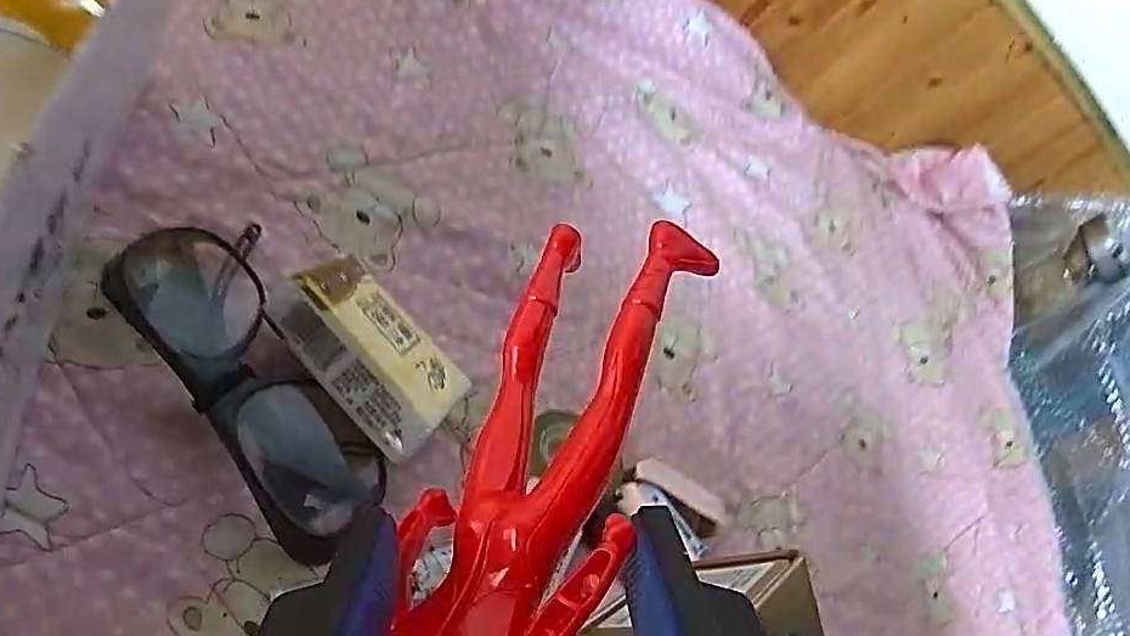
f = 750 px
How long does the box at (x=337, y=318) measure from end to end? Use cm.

About 7.3 cm.

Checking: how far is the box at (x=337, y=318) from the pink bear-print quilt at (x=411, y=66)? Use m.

About 0.191 m.

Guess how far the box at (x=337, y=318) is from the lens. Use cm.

About 25.8 cm.

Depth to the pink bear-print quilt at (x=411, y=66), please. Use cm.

About 38.8 cm.

